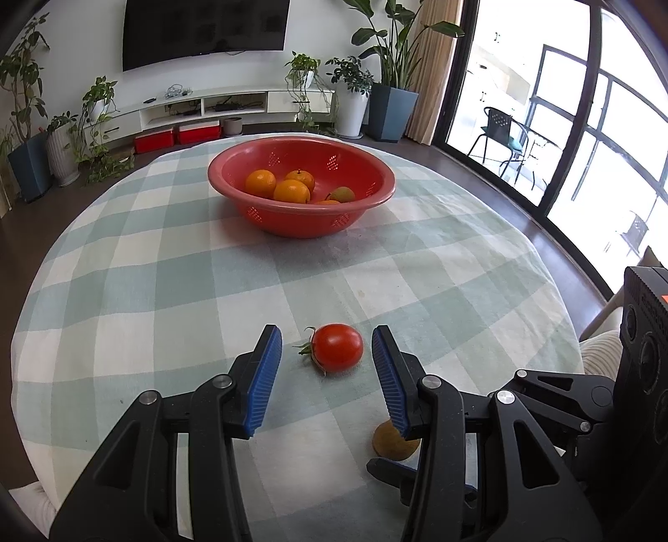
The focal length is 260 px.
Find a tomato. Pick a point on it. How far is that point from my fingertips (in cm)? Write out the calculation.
Where the fingertips would meet: at (325, 334), depth ≈ 13.1 cm
Tomato: at (335, 347), depth ≈ 14.4 cm
Ahead = object depth - fingertip depth = 14.4 - 13.1 = 1.3 cm
Right of the fingertips ≈ 0.5 cm
Down from the fingertips ≈ 1.1 cm
Distance = sqrt(ahead^2 + right^2 + down^2) = sqrt(1.3^2 + 0.5^2 + 1.1^2) = 1.8 cm
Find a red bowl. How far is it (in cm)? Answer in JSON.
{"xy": [337, 164], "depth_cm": 32.0}
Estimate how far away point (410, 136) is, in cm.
234.8
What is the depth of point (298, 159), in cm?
32.4
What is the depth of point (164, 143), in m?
1.577
